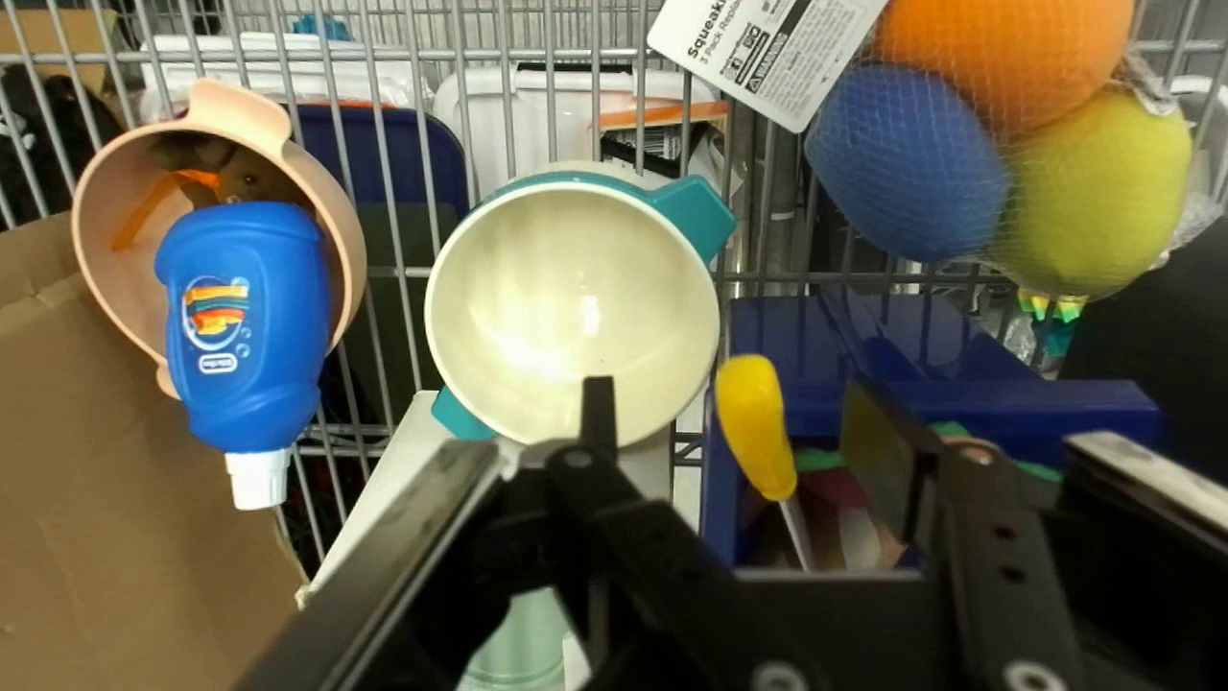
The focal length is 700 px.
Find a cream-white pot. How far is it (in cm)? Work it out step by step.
Position in the image: (576, 297)
Edge pixels: (425, 298), (720, 318)
Apparent span = sqrt((720 - 425)**2 + (318 - 298)**2) = 296 px
Real span ~ 12.4 cm
Distance from the camera = focal length * real span / apparent span = 700 * 12.4 / 296 = 29.3 cm
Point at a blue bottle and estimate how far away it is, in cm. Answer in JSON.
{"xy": [251, 327], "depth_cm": 28.0}
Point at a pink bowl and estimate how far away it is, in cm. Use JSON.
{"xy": [106, 250], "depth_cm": 31.1}
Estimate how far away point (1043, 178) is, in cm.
26.8
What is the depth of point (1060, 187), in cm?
26.6
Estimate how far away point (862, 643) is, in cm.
8.5
